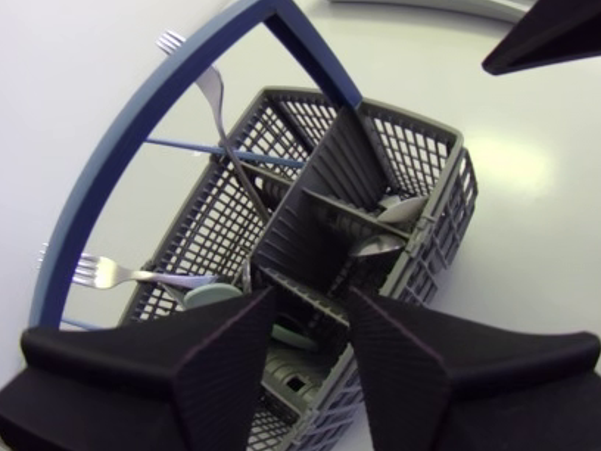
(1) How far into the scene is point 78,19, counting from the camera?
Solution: roughly 41.4 cm
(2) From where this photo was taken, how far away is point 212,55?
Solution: roughly 11.1 cm
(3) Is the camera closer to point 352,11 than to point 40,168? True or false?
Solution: true
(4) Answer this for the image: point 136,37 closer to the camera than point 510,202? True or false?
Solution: false
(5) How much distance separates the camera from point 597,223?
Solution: roughly 18.9 cm
